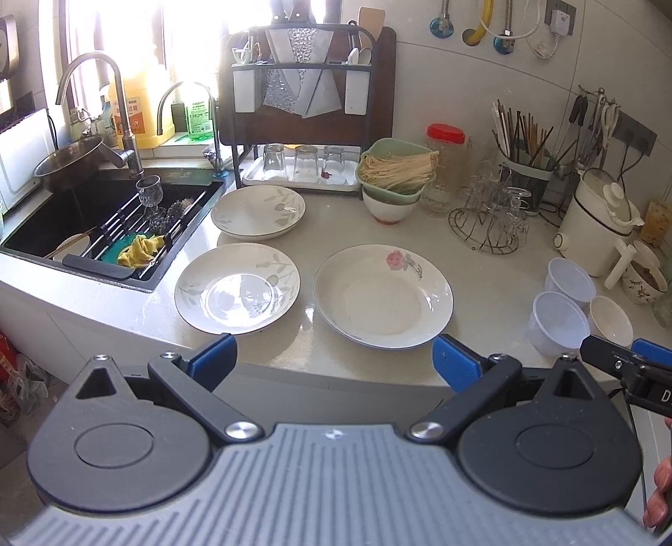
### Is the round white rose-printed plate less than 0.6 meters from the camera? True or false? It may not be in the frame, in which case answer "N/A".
True

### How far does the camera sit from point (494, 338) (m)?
0.421

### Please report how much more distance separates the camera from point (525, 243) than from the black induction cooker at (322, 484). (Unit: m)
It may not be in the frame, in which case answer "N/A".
N/A

